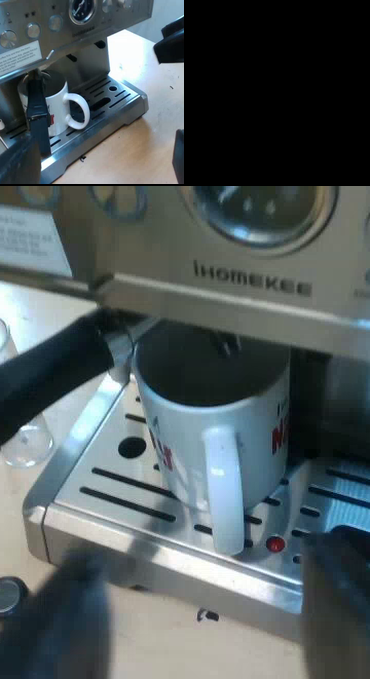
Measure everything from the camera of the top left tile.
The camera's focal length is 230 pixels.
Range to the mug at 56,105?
~38.1 cm
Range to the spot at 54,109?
~38.3 cm
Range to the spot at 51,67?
~44.7 cm
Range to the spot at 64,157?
~40.4 cm
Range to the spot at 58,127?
~41.7 cm
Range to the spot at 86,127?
~44.1 cm
